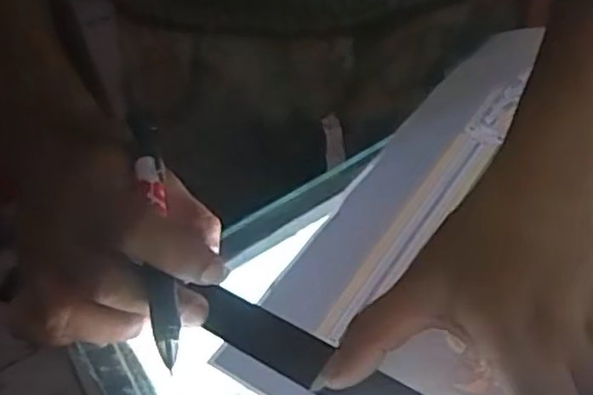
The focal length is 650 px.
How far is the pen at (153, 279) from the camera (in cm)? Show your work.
Opposite edges: (143, 119), (169, 372)
Real span across the view ≈ 11.3 cm
Span in pixels = √((169 − 143)² + (372 − 119)²) = 254 px
Depth = focal length × real span ÷ span in pixels = 650 × 11.3 ÷ 254 = 28.9 cm
